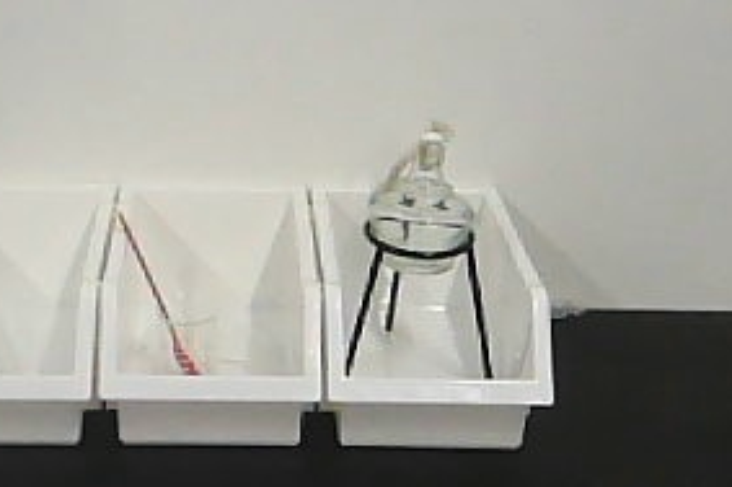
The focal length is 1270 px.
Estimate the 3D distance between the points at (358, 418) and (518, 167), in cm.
28.0
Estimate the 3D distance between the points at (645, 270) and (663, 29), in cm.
20.8
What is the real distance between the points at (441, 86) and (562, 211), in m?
0.151
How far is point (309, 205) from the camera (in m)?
1.036
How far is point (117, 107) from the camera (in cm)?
103.1
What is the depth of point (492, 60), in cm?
100.4
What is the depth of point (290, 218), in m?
1.050
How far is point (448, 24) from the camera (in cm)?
99.4
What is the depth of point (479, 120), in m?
1.026
